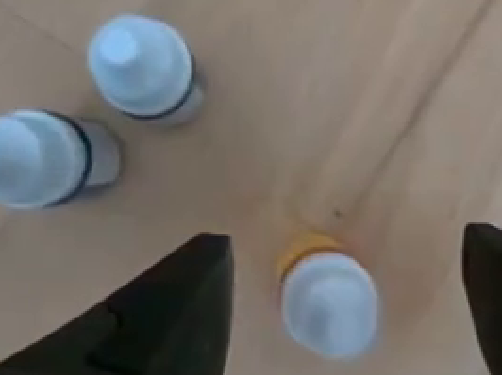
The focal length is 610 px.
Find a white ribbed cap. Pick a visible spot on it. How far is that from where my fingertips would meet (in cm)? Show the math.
Where the fingertips would meet: at (351, 247), depth ≈ 10.9 cm
White ribbed cap: at (21, 155), depth ≈ 9.6 cm
Ahead = object depth - fingertip depth = 9.6 - 10.9 = -1.3 cm
Right of the fingertips ≈ -5.3 cm
Down from the fingertips ≈ -1.7 cm
Straight-line distance = sqrt(ahead^2 + right^2 + down^2) = sqrt((-1.3)^2 + (-5.3)^2 + (-1.7)^2) = 5.7 cm
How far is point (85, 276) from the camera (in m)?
0.137
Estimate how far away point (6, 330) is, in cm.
13.6
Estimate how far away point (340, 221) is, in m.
0.141
